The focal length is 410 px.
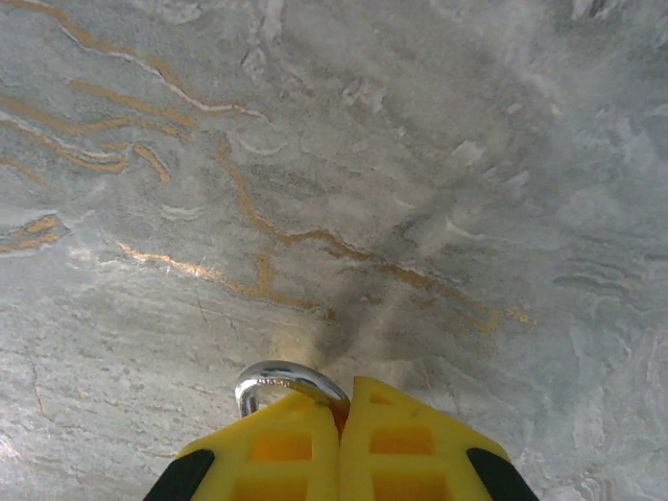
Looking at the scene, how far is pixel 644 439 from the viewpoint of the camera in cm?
10.6

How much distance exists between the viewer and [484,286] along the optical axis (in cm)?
8.9

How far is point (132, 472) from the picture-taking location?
111 mm

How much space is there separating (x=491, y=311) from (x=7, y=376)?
116 millimetres

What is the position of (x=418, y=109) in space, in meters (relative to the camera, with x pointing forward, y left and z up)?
(0.074, -0.015, 0.026)

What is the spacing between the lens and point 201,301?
0.296ft

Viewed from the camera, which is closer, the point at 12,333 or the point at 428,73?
the point at 428,73

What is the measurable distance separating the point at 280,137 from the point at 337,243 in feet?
0.079

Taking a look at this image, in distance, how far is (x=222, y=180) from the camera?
3.13 inches

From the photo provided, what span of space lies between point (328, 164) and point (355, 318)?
0.115 feet

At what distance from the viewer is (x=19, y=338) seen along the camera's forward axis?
0.094 meters

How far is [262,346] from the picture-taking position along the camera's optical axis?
0.311 ft

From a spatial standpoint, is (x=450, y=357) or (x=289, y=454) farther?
(x=450, y=357)

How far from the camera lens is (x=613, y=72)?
0.072 m

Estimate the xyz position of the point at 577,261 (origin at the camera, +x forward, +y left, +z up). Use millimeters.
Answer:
(86, -52, -2)

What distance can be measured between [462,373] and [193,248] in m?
0.069

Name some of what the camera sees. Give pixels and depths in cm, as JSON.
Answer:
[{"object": "table", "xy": [313, 157], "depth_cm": 7.8}, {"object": "padlock", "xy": [273, 376], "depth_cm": 8.9}]
